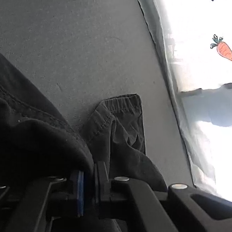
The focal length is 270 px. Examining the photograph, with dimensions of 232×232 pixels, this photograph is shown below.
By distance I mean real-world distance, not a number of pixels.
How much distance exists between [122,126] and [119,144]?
2.6cm

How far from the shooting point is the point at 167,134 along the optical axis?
539mm

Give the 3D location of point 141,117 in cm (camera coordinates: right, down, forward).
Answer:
(3.8, 0.2, 39.3)

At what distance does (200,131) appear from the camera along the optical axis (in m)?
0.63

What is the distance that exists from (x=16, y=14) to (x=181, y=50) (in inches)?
16.20

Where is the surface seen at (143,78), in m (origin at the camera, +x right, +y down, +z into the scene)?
(0.049, -0.066, 0.466)

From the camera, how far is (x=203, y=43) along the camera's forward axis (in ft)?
1.74

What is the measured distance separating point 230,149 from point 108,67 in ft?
1.41

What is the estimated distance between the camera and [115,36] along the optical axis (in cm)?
39.4

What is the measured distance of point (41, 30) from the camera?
0.827ft

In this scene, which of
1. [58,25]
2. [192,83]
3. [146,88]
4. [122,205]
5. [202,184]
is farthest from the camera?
[202,184]

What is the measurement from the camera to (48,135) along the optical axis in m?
0.14

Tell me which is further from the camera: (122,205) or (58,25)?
(58,25)

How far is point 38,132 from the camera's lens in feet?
0.46

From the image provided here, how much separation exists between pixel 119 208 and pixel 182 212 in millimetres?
28

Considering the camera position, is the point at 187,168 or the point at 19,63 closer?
the point at 19,63

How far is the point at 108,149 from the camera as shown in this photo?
0.912ft

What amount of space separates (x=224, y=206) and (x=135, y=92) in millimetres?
351

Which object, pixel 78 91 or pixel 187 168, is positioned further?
pixel 187 168

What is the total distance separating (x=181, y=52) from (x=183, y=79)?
6.4cm

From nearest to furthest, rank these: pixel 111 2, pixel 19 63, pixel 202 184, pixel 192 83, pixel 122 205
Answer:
1. pixel 122 205
2. pixel 19 63
3. pixel 111 2
4. pixel 192 83
5. pixel 202 184

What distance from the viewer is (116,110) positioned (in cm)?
34.0

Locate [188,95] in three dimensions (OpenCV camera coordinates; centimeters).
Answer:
(16.9, -4.7, 59.7)
